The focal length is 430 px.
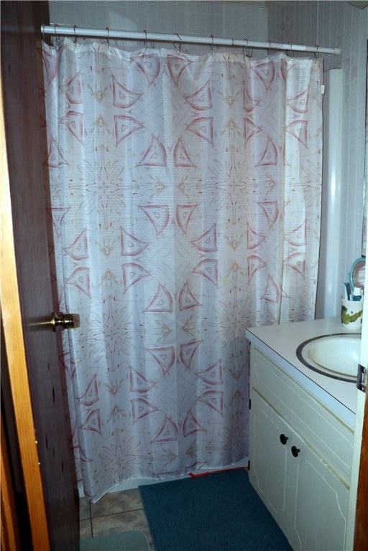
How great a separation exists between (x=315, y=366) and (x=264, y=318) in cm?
57

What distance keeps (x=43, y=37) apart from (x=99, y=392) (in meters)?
1.42

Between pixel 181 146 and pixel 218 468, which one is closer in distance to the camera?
pixel 181 146

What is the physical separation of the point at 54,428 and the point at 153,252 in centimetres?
86

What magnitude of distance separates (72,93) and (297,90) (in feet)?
3.00

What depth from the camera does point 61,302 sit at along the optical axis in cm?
176

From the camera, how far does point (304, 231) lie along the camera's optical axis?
1925mm

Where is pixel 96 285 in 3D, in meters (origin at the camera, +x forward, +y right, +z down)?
(1.77, -0.36, 0.04)

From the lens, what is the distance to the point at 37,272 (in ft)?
3.31

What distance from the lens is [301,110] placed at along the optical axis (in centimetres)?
183

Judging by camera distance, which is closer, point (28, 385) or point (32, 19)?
point (28, 385)

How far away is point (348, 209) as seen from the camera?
5.94ft

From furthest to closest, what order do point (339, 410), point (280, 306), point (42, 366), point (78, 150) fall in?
1. point (280, 306)
2. point (78, 150)
3. point (339, 410)
4. point (42, 366)

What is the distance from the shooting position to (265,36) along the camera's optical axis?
7.54 feet

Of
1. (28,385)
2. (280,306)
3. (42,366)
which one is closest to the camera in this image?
(28,385)

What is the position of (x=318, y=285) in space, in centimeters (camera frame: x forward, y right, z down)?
(204, 63, 5)

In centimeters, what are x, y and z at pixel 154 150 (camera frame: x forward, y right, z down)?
(174, -12, -50)

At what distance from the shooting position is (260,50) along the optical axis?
7.47 feet

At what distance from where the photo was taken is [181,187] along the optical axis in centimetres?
179

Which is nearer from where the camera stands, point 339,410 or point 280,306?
point 339,410

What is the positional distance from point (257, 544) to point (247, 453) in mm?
477

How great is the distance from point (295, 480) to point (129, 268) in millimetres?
1009

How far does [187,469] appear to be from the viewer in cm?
209
